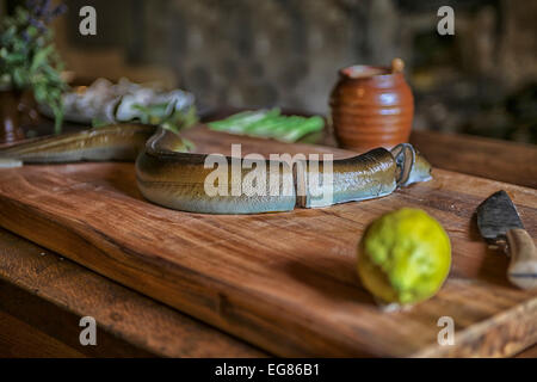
The distance of the clay pot near (371,106) from the knife blade near (498,216) is about 26 cm.
The physical width of the clay pot near (371,106) comes out to 11 cm.
The green vegetable near (270,124) appears at a camera distance of 120 cm.
The estimated width of the yellow-green lemon is 7 cm.
